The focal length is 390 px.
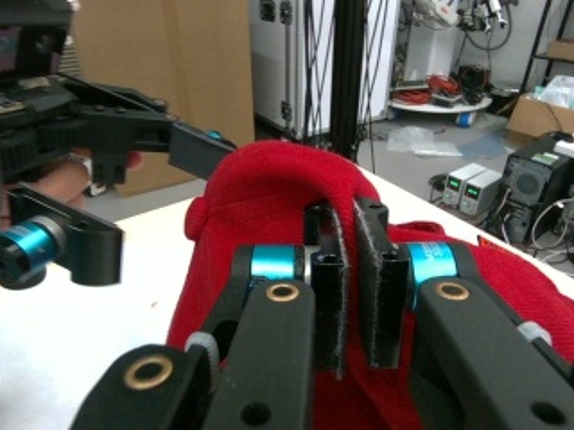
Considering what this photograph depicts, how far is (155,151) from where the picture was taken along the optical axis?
20.9cm

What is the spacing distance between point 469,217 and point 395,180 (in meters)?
0.462

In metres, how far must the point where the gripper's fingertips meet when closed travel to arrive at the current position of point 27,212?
0.101

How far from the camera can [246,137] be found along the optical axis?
6.772 ft

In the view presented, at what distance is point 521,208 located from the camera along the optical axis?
148.0 centimetres

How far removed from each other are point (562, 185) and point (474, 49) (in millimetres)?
2182

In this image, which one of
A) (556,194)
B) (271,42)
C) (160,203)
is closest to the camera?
(556,194)

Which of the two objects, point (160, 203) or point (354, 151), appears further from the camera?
point (160, 203)

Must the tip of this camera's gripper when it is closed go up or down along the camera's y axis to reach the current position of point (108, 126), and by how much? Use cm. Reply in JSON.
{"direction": "up", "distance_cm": 5.0}

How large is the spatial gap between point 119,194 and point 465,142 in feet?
6.769

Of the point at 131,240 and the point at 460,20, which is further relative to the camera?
the point at 460,20

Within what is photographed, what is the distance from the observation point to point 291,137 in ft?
7.360

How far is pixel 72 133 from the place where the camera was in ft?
0.617

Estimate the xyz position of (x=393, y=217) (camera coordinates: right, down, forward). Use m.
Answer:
(0.160, 0.004, 0.577)

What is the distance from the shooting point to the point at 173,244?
50.2cm

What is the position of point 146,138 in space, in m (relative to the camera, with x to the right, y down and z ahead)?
(-0.073, -0.040, 0.205)

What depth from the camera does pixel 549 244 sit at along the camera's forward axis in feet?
5.045

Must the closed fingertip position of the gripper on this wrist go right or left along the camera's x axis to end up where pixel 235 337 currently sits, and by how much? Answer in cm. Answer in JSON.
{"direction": "left", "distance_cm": 2.1}

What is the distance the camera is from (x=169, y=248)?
497 mm

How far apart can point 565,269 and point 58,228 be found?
1735 mm

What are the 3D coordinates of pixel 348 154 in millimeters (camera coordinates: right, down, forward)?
(246, -238, 1536)

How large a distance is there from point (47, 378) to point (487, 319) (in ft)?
1.276

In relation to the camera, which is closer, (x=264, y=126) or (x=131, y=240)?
(x=131, y=240)

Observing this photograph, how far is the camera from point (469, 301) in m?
0.064

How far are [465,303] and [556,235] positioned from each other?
6.131ft

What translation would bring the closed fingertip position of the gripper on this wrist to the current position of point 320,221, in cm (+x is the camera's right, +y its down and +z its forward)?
(-0.4, -0.5, -1.2)

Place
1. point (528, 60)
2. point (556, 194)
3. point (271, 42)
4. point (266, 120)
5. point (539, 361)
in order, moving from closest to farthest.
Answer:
point (539, 361), point (556, 194), point (271, 42), point (266, 120), point (528, 60)
